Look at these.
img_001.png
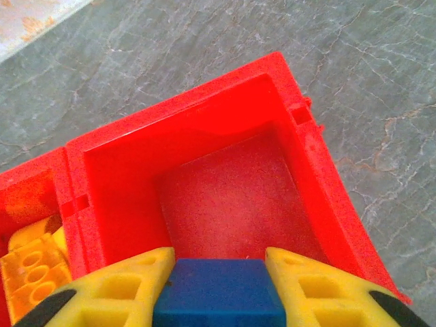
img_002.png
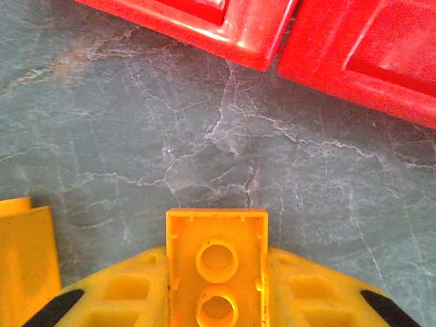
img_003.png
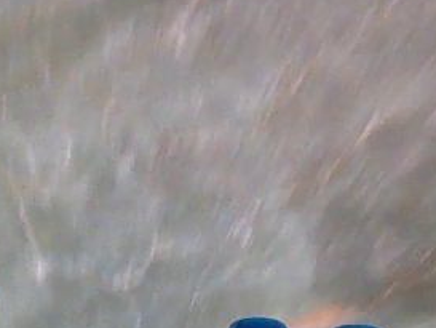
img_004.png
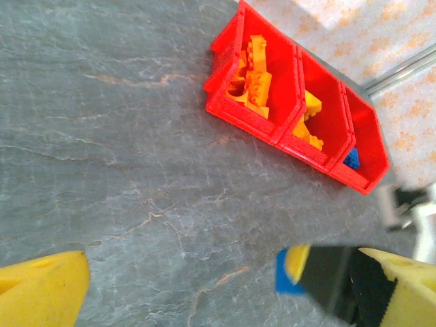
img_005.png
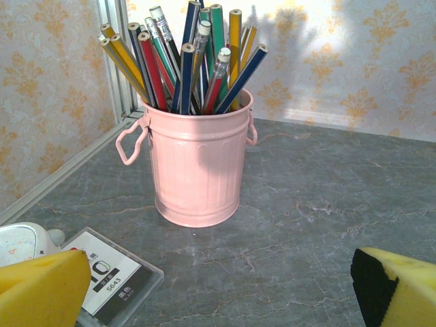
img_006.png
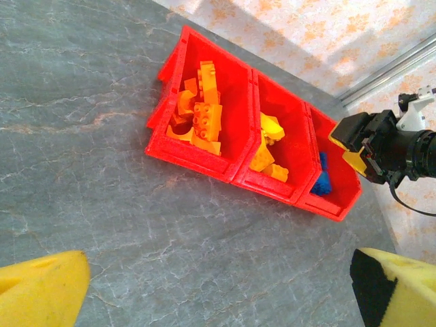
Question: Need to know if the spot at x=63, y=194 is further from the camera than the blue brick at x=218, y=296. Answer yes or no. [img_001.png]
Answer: yes

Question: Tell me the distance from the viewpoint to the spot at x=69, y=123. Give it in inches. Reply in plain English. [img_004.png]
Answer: The distance between the camera and the spot at x=69, y=123 comes out to 10.3 inches.

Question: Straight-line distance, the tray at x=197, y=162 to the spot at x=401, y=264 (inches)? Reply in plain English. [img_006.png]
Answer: As the crow flies, the tray at x=197, y=162 to the spot at x=401, y=264 is 10.5 inches.

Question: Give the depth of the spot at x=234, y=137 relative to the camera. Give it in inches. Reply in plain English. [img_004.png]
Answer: The image puts the spot at x=234, y=137 at a depth of 15.4 inches.

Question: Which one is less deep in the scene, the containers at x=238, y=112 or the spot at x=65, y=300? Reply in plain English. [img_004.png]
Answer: Out of the containers at x=238, y=112 and the spot at x=65, y=300, closest to the camera is the spot at x=65, y=300.

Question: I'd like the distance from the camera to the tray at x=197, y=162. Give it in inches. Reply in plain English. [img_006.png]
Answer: Relative to the camera, the tray at x=197, y=162 sits at a depth of 13.0 inches.

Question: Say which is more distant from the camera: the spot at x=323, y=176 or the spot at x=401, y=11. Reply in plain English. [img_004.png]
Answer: Looking at the spot at x=323, y=176 and the spot at x=401, y=11, the one further back is the spot at x=401, y=11.

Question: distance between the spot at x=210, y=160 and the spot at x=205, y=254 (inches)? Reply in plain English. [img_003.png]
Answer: The Euclidean distance from the spot at x=210, y=160 to the spot at x=205, y=254 measures 1.0 inches.

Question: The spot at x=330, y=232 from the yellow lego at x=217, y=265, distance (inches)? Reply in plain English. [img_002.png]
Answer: The real-world distance between the spot at x=330, y=232 and the yellow lego at x=217, y=265 is approximately 1.8 inches.

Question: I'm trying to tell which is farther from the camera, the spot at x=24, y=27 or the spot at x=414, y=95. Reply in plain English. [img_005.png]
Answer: Checking the spot at x=24, y=27 against the spot at x=414, y=95, the farther from the camera turns out to be the spot at x=414, y=95.

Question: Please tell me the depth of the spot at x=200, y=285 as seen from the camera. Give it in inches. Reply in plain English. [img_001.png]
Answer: The camera sees the spot at x=200, y=285 at a depth of 2.9 inches.

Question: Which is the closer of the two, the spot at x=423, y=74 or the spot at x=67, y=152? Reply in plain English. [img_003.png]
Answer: Measured from the camera, the closer of the spot at x=423, y=74 and the spot at x=67, y=152 is the spot at x=423, y=74.

